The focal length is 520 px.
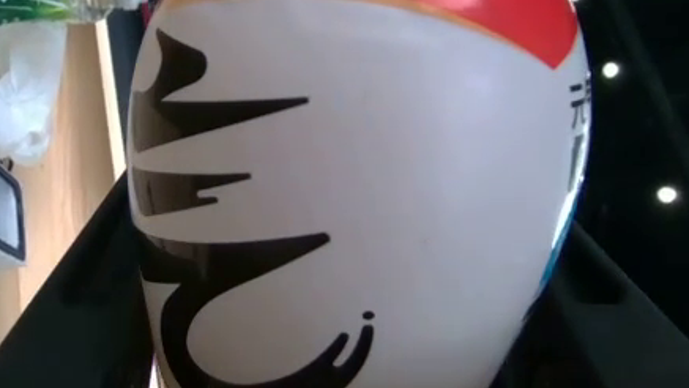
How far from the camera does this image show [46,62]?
69.4 cm

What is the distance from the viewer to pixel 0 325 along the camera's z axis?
1.896ft

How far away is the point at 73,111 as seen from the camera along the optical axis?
0.86 m

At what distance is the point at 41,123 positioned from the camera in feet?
2.23

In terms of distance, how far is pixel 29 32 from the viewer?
668mm

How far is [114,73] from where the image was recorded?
81.8cm

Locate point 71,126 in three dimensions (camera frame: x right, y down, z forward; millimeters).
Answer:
(-477, -117, 854)

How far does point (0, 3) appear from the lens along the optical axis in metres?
0.56

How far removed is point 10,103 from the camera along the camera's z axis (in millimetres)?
649

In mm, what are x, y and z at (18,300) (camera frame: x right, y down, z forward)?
(-447, 147, 670)

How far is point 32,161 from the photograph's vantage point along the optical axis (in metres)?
0.62
